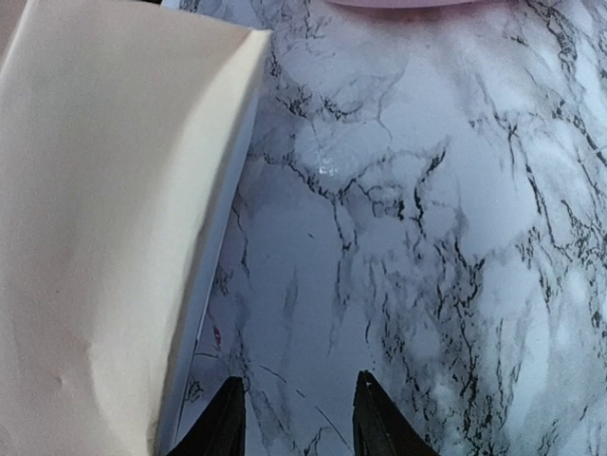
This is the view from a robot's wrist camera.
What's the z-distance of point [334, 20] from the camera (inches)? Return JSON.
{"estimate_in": 5.7}
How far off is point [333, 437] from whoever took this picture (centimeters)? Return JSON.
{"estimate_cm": 10.6}
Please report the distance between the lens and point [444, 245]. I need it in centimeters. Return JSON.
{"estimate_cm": 10.0}
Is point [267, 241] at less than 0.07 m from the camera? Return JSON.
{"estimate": false}
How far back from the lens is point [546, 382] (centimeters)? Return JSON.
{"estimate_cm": 7.2}
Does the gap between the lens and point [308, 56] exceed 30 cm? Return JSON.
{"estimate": false}
